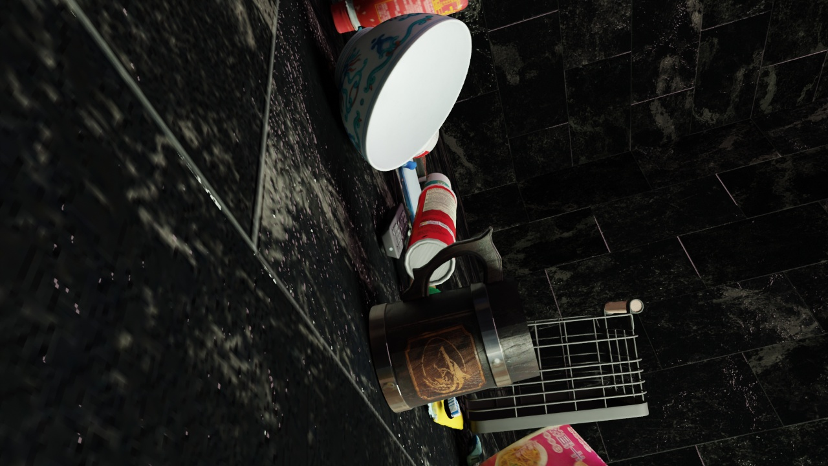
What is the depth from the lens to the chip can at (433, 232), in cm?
68.2
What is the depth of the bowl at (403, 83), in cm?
52.7
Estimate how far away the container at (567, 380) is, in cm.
75.0
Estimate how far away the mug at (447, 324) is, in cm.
43.5
